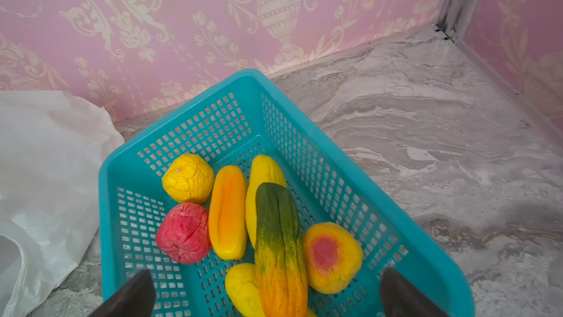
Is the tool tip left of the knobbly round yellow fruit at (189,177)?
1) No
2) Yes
1) No

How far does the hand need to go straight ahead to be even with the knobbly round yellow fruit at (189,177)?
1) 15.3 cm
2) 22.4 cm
2) 22.4 cm

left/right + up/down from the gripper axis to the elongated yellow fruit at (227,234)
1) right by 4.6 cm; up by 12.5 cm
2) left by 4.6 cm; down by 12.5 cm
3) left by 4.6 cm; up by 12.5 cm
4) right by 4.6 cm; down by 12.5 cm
2) left by 4.6 cm; down by 12.5 cm

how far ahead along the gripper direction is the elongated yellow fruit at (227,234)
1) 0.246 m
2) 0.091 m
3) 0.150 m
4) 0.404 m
3) 0.150 m

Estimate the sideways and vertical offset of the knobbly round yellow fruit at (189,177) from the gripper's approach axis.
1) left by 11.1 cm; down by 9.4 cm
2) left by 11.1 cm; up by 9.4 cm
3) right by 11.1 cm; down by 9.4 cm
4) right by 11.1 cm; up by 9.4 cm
1) left by 11.1 cm; down by 9.4 cm

